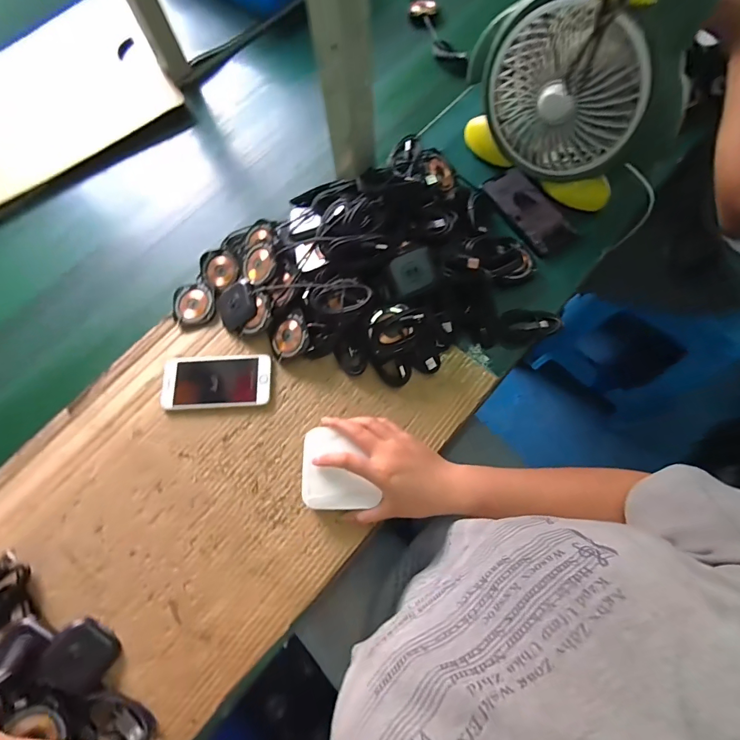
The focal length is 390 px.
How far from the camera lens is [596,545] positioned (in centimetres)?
28.7

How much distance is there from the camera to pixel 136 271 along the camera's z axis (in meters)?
0.619

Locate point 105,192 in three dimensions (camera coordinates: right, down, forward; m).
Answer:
(-0.440, -0.296, 0.656)

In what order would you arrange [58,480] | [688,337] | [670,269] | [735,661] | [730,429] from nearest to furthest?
1. [735,661]
2. [58,480]
3. [670,269]
4. [688,337]
5. [730,429]

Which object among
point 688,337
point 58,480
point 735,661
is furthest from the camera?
point 688,337

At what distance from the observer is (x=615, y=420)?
3.758 ft

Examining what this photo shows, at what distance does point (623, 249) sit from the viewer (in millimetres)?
798

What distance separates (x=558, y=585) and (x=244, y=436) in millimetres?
359

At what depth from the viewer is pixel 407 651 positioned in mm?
282

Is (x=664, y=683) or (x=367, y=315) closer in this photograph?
(x=664, y=683)

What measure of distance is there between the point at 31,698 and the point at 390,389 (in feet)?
1.538

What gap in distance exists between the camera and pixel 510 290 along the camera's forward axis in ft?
1.723

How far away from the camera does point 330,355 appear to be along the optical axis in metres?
0.504

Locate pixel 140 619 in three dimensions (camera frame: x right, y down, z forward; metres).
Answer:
(-0.245, 0.265, 0.420)

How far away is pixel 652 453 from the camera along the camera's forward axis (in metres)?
1.123

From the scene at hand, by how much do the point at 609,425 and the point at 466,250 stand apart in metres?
0.945

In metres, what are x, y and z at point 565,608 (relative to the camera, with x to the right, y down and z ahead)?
(0.126, 0.153, 0.253)

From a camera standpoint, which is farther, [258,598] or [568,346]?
[568,346]

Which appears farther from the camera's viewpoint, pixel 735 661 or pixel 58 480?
pixel 58 480

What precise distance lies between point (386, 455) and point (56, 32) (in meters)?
1.013

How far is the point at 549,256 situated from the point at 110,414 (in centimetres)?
61.4

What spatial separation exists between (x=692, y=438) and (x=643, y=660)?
1.090 metres

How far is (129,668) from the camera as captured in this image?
408 millimetres
